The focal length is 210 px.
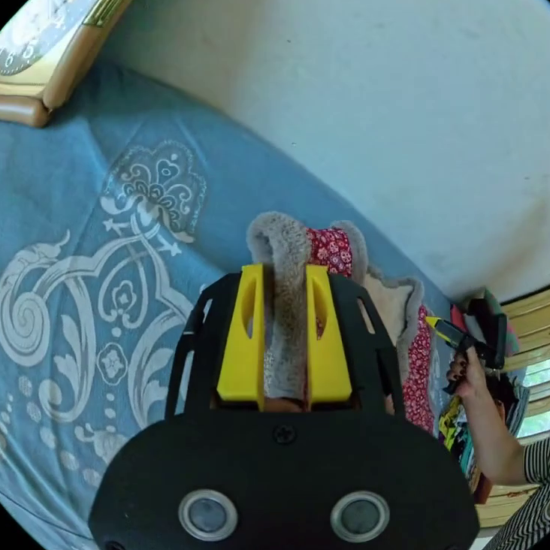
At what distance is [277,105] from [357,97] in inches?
4.62

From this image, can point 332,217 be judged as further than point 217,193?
Yes

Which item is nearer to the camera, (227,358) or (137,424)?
(227,358)

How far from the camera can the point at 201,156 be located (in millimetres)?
218

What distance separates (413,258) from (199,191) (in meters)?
0.604

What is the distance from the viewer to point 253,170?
262 mm

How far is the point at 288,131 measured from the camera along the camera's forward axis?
0.289 metres

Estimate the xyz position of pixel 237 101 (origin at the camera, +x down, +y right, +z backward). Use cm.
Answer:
(-25.7, -6.0, -25.0)

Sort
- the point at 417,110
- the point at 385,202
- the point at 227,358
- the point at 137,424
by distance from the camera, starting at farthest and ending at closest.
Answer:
the point at 385,202, the point at 417,110, the point at 137,424, the point at 227,358

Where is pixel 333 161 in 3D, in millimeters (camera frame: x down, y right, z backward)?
(-199, 101, -329)

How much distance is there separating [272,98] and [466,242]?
24.25 inches

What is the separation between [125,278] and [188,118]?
0.723 feet

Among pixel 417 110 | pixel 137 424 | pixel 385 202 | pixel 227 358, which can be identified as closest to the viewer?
pixel 227 358

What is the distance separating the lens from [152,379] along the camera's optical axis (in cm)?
13.8

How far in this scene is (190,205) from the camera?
0.195m

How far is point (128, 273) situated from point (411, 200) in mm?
491

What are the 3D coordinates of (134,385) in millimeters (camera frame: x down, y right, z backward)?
(84, -108, -127)

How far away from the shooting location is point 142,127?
17.9 centimetres

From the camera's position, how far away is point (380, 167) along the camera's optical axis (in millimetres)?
323

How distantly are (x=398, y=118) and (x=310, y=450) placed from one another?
1.278 ft

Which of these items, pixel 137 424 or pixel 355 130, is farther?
pixel 355 130

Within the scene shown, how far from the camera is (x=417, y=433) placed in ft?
0.136

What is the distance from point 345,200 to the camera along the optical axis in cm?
39.8
